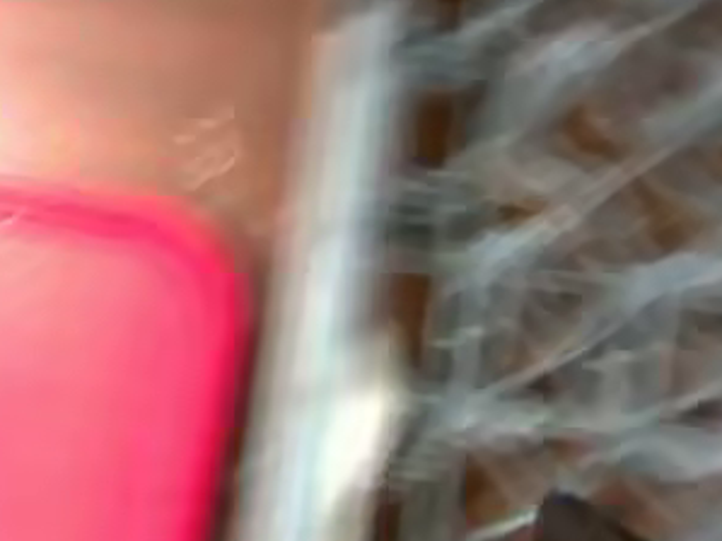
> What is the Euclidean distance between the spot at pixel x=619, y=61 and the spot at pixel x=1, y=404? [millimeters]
279
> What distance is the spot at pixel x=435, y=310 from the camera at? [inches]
11.8
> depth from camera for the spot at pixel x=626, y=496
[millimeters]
292
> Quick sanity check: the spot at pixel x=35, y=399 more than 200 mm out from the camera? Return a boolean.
true
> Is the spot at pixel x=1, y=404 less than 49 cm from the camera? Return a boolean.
true
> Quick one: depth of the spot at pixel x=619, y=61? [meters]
0.308
